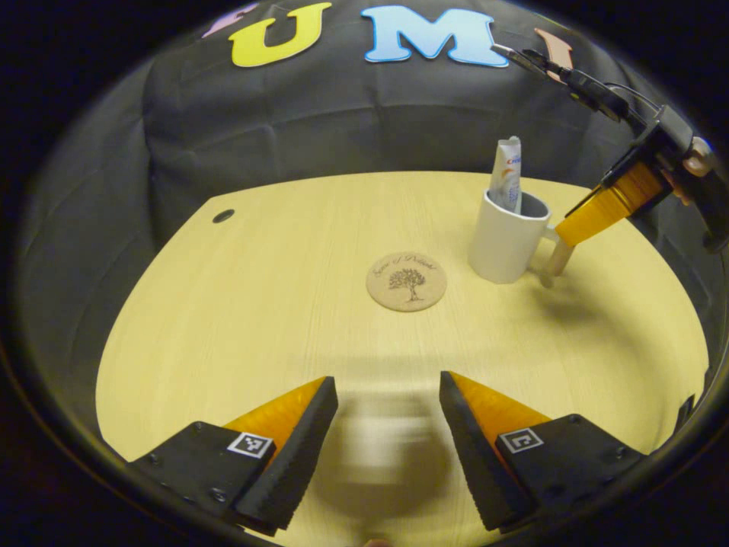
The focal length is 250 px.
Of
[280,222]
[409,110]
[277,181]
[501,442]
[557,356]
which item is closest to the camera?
[501,442]

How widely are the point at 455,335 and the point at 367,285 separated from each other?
0.400ft

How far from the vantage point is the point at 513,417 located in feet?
0.254

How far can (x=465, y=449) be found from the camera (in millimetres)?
75

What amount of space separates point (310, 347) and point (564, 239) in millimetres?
301

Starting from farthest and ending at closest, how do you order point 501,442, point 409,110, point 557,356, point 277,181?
1. point 277,181
2. point 409,110
3. point 557,356
4. point 501,442

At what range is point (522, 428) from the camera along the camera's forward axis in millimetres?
67

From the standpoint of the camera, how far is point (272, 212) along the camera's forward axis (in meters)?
0.458

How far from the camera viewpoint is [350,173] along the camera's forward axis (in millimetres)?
645

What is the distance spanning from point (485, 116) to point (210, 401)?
0.882 m

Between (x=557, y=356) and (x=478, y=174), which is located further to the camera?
(x=478, y=174)

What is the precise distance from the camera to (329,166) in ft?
2.073

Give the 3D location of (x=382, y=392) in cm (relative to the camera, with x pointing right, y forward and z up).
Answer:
(1.4, 19.4, -12.1)

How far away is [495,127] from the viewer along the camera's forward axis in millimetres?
503

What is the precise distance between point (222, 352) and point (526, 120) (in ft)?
3.017

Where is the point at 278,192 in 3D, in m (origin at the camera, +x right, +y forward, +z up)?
(-0.211, 0.536, 0.223)

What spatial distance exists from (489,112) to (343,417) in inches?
32.04

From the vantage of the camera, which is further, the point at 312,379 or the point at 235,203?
the point at 235,203

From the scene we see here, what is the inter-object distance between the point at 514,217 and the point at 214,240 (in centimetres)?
49.6

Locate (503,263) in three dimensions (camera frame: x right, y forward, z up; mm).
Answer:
(158, 246, 14)

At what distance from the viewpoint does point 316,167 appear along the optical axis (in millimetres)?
635

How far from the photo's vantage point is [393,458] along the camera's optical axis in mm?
146

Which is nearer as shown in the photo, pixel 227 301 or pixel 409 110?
pixel 227 301
